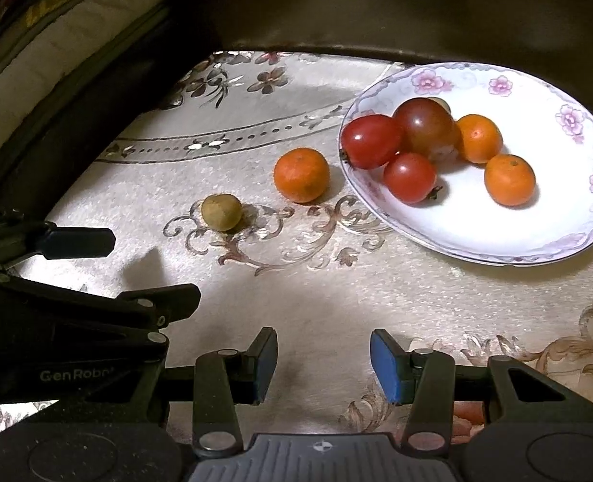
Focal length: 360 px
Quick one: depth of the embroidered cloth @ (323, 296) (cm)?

around 18.8 cm

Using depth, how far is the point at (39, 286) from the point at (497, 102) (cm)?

around 29.9 cm

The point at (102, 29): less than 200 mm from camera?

no

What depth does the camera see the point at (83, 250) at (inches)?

around 7.4 in

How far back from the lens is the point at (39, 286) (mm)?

around 109 mm

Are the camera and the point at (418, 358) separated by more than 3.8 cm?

yes

